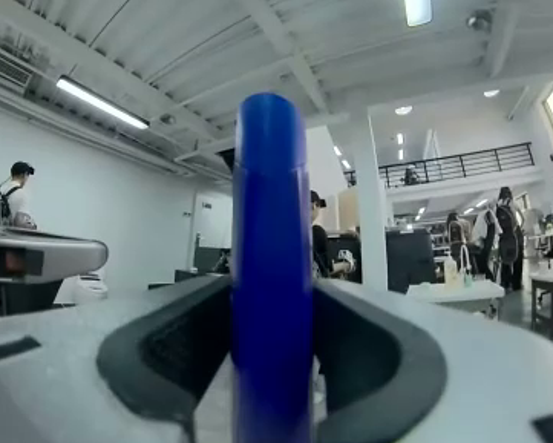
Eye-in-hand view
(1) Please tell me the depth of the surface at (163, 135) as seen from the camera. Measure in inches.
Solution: 120 inches or so.
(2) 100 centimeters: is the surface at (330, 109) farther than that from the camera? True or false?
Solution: true
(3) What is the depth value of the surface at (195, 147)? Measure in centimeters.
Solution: The surface at (195, 147) sits about 356 centimeters away.
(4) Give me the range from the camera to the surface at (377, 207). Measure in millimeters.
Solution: Approximately 2084 millimeters.
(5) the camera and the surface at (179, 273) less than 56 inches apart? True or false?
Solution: false
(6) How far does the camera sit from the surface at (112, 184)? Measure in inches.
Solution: 128 inches or so.
